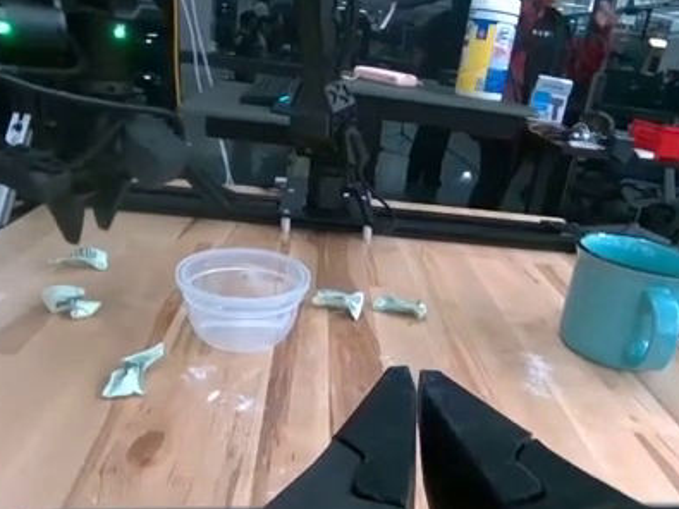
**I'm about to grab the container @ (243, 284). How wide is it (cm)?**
8.9

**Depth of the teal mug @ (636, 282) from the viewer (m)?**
0.451

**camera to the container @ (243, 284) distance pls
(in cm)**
50.6

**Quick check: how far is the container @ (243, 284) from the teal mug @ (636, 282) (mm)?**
335

